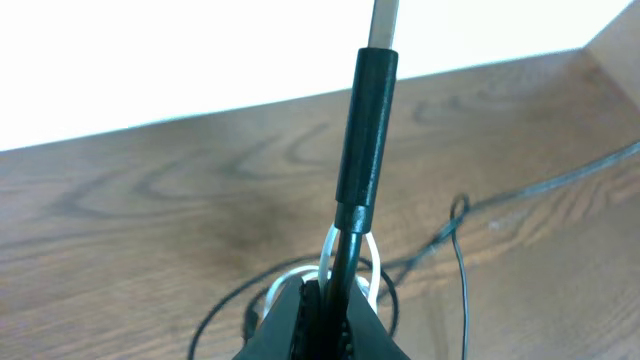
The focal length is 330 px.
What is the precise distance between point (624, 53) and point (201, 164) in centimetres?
92.5

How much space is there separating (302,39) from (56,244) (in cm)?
39.0

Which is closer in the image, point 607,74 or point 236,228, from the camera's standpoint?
point 236,228

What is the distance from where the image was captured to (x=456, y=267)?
45.6 cm

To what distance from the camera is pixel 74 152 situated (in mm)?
422

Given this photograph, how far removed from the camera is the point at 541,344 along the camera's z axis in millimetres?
430

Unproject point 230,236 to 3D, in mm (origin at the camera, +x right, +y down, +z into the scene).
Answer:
(-117, 71, 413)

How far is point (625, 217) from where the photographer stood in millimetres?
563

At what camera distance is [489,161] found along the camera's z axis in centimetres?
55.9

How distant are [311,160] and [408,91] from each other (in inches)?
9.65

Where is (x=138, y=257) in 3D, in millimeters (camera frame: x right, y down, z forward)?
(-217, 91, 381)

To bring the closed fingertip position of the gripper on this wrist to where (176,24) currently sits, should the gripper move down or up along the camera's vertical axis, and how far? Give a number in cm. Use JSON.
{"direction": "up", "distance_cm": 20.3}

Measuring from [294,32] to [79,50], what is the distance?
9.47 inches

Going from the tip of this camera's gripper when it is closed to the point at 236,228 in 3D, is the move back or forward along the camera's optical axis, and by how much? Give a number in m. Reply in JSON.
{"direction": "forward", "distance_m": 0.324}

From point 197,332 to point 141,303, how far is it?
71 millimetres

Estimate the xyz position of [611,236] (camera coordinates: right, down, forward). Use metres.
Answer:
(0.484, 0.094, 0.538)

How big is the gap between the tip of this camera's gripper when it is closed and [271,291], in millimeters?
312

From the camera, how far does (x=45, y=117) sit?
38.9 centimetres

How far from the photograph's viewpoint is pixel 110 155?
0.430 metres

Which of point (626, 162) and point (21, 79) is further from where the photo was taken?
point (626, 162)

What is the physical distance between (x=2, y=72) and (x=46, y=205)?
0.152 metres

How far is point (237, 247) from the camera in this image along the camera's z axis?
0.409m

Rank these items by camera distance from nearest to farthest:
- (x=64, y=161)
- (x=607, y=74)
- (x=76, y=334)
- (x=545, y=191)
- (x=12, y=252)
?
(x=76, y=334), (x=12, y=252), (x=64, y=161), (x=545, y=191), (x=607, y=74)

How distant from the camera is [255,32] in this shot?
15.66 inches

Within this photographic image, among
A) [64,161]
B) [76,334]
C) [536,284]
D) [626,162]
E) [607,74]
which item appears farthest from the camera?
[607,74]

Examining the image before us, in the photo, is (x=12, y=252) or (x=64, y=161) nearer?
(x=12, y=252)

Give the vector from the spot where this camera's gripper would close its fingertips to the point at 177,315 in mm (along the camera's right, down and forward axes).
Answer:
(-162, 118, 267)
